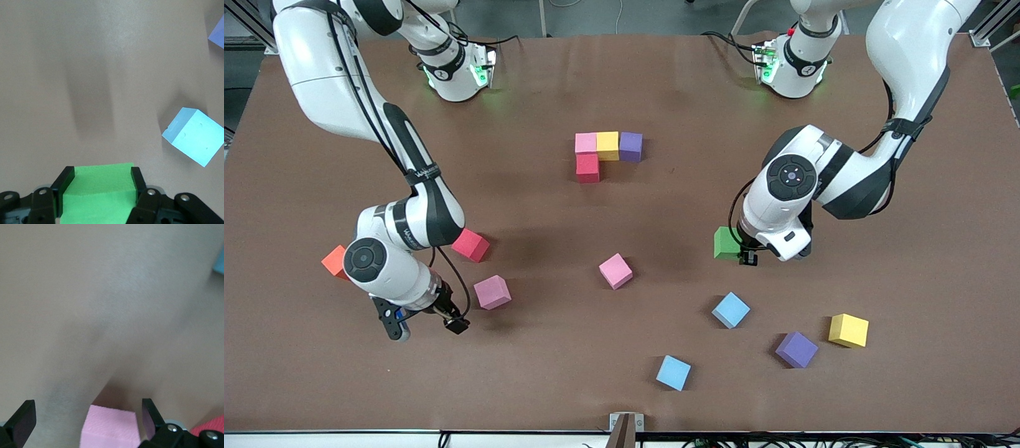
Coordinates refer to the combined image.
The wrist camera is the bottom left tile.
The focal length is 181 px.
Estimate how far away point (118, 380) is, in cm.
23.6
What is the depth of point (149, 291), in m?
0.222
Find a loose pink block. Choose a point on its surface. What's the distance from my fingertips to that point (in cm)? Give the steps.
Where the fingertips would meet: pixel (89, 402), depth: about 16.4 cm
Loose pink block: pixel (107, 427), depth: about 20.1 cm
Forward = object depth - fingertip depth = 20.1 - 16.4 = 3.7 cm
Right of the fingertips: about 1.8 cm
Down from the fingertips: about 4.2 cm
Straight-line distance = sqrt(forward^2 + right^2 + down^2) = sqrt(3.7^2 + 1.8^2 + 4.2^2) = 5.9 cm
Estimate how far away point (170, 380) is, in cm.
23.0
